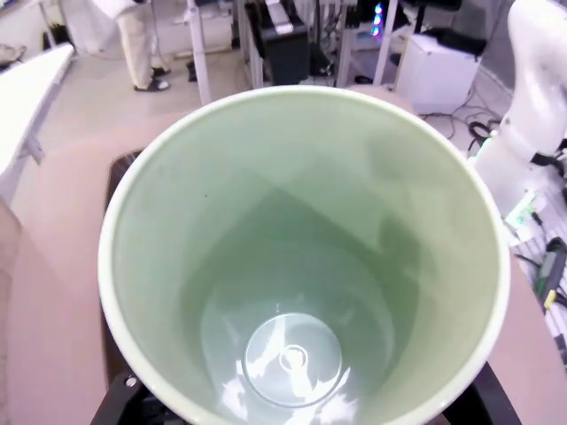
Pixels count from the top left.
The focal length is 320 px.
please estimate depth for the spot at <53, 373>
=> The camera is 9 inches from the spot at <53, 373>.
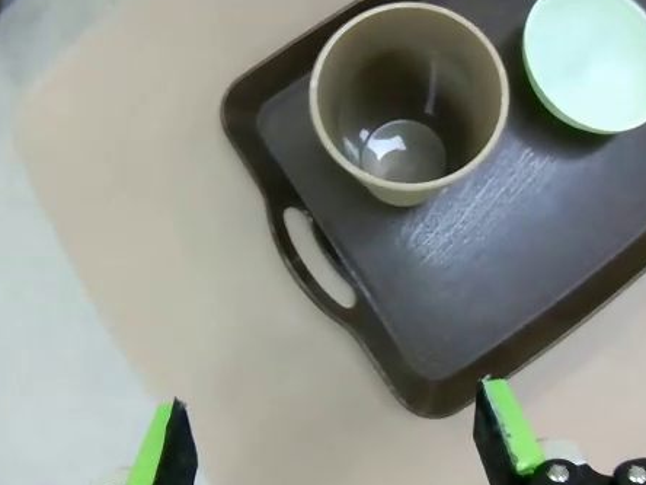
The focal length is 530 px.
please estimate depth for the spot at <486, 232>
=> The camera is 15 inches from the spot at <486, 232>.
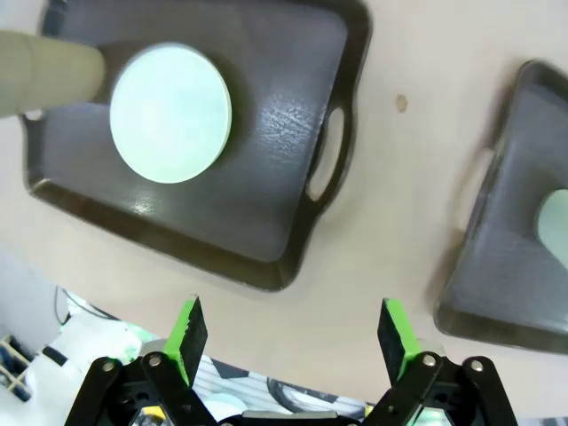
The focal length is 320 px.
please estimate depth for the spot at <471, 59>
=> The camera is 9 inches from the spot at <471, 59>.
